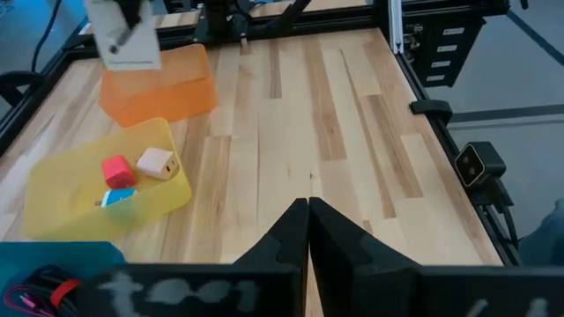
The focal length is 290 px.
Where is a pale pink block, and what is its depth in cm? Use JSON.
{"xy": [158, 163], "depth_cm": 41.5}
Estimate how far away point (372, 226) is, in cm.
36.1
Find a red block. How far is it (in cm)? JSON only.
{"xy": [118, 169], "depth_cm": 40.4}
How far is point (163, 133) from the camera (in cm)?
43.0
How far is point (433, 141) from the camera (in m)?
0.443
